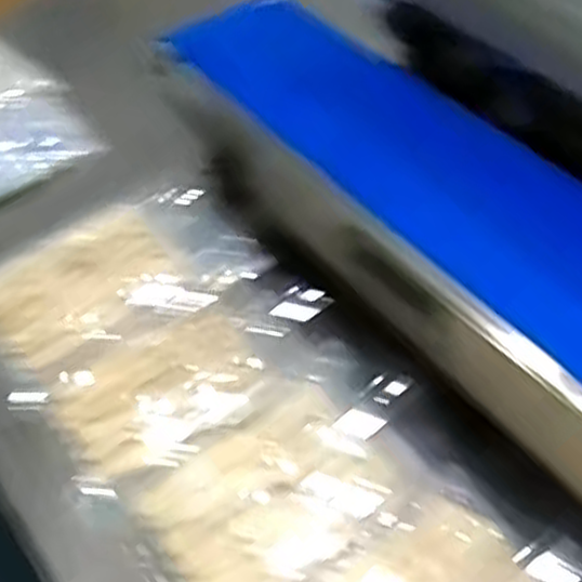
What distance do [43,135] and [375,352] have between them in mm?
516

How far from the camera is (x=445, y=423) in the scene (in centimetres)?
60.9

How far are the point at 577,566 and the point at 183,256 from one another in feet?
1.320

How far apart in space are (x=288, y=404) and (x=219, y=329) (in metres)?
0.096

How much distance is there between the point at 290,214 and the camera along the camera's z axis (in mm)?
703

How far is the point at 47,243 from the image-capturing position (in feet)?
2.525

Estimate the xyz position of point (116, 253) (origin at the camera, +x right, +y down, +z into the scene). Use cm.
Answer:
(-15.5, -3.3, 74.1)

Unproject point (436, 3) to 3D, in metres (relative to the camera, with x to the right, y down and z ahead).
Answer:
(0.128, -0.253, 0.739)

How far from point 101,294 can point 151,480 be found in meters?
0.176

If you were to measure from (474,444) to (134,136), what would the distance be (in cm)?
56.2

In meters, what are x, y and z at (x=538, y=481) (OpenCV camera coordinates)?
(0.175, 0.135, 0.596)

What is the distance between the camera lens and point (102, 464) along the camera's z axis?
2.100 feet

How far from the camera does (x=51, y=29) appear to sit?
4.382 ft

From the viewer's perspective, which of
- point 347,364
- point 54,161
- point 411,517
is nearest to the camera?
point 411,517

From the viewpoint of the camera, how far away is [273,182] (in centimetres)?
71.0

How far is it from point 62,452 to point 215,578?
165 millimetres

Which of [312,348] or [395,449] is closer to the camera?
[395,449]

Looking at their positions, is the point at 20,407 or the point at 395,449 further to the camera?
the point at 20,407

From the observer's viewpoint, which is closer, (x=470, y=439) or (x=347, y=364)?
(x=470, y=439)

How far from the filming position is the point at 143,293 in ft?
2.344

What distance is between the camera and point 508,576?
0.546m

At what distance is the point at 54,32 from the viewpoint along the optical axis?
1.345 meters

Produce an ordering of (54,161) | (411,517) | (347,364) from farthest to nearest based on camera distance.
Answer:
(54,161)
(347,364)
(411,517)
